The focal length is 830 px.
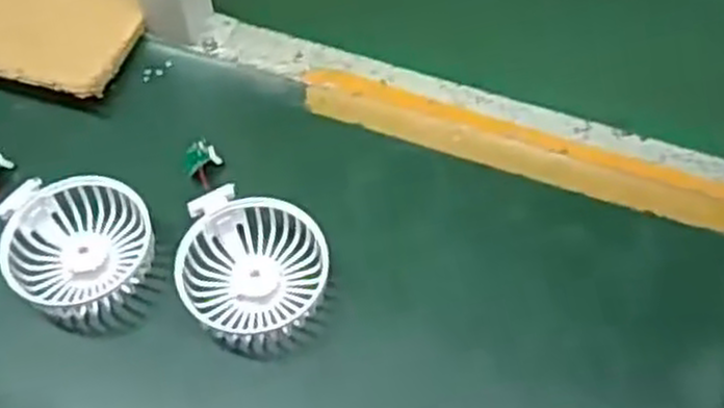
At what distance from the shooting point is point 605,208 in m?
0.542

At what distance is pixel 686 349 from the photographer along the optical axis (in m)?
0.485

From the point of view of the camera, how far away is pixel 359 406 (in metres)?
0.485

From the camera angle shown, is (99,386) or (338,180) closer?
(99,386)

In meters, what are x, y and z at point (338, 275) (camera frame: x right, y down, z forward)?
(-0.015, 0.045, 0.523)

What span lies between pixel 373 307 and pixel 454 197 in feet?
0.301

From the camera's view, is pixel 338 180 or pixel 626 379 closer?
pixel 626 379

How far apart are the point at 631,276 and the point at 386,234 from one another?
0.154m

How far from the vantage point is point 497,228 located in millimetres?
530

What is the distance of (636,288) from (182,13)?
0.361 m

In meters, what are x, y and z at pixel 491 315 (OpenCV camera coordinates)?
(0.077, 0.067, 0.499)

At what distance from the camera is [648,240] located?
1.733 feet

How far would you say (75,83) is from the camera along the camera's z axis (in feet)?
1.900

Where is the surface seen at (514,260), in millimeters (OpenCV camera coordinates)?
(94, 35, 516)

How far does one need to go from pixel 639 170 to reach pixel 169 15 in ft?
1.128

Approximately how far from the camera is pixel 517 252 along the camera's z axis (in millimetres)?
520

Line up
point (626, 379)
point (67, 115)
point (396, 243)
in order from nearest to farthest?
point (626, 379)
point (396, 243)
point (67, 115)

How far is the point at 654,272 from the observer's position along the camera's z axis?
0.516 m

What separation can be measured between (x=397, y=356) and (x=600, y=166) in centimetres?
18.9

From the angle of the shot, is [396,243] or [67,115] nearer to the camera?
[396,243]

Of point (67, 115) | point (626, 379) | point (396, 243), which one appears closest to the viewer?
point (626, 379)

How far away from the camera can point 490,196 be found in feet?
1.784

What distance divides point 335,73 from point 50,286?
9.63 inches
